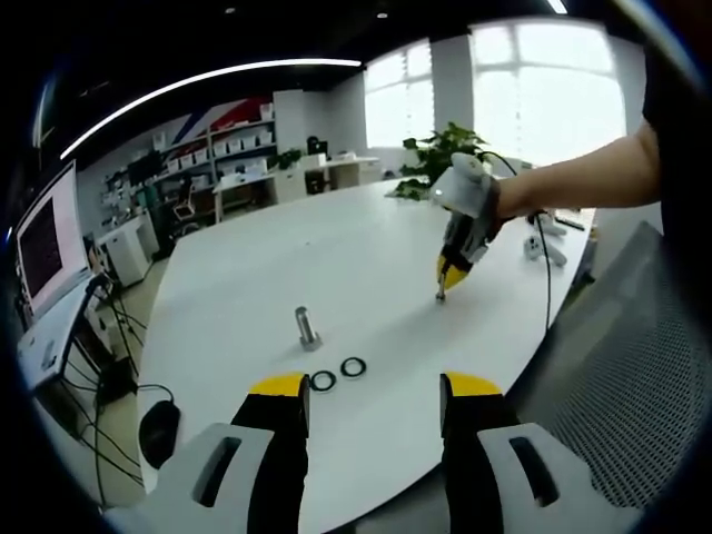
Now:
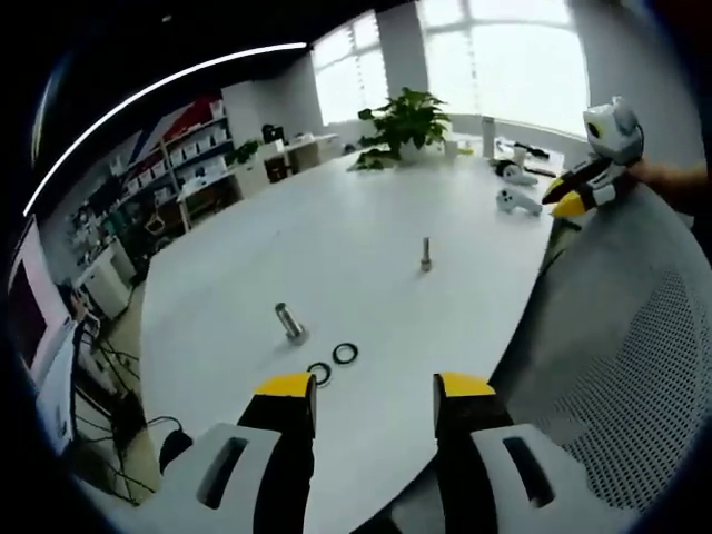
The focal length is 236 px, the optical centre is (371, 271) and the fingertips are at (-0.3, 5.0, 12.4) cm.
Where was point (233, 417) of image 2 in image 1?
[228, 417]
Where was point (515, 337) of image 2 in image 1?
[522, 376]
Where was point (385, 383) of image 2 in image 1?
[387, 401]
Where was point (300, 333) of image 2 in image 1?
[314, 340]
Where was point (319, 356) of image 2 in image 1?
[328, 365]
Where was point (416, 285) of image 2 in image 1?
[430, 316]
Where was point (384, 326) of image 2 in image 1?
[395, 348]
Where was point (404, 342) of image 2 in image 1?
[412, 366]
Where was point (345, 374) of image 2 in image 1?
[351, 386]
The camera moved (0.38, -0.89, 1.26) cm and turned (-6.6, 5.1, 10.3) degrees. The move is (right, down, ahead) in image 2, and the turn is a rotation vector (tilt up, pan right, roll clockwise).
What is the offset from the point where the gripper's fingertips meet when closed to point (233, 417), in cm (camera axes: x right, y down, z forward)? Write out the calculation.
In image 1: (228, 417)
Lens distortion: too large to triangulate
Estimated depth ≈ 22.8 cm
Right of the camera ≈ -18.5 cm
Down from the camera ≈ 19.5 cm
Offset = (right, down, depth) − fingertips = (-18.5, 19.5, 22.8) − (-0.3, 5.0, 12.4) = (-18.2, 14.5, 10.4) cm
Is that point where the fingertips would close? no
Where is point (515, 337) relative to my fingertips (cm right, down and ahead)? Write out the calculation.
In image 1: (522, 376)
Lens distortion: too large to triangulate
Estimated depth ≈ 27.6 cm
Right of the camera ≈ 20.2 cm
Down from the camera ≈ 9.3 cm
Offset = (right, down, depth) − fingertips = (20.2, 9.3, 27.6) − (-0.3, 5.0, 12.4) = (20.5, 4.3, 15.2) cm
Is that point where the fingertips would close? no
